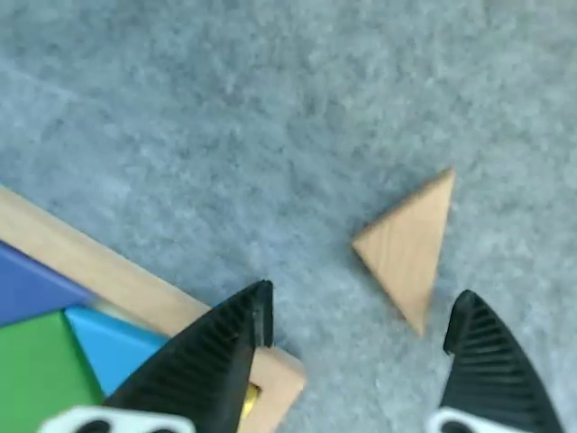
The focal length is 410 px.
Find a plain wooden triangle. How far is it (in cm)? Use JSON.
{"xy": [411, 243], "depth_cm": 11.3}
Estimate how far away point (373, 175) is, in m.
0.119
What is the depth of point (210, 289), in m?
0.121
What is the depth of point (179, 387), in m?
0.079
